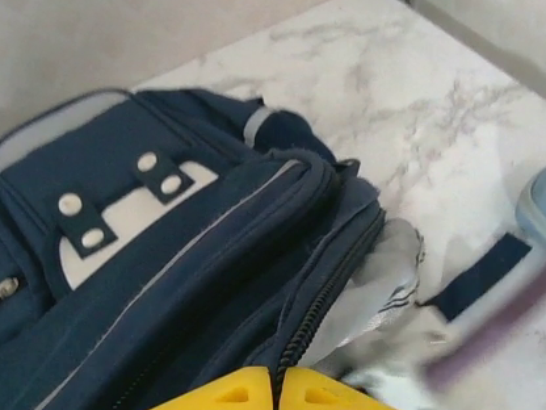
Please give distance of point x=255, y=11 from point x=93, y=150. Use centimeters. 27.1 centimetres
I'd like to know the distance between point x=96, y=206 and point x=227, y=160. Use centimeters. 9.5 centimetres
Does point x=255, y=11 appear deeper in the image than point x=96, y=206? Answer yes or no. yes
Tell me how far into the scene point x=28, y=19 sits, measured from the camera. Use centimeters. 40.0 centimetres
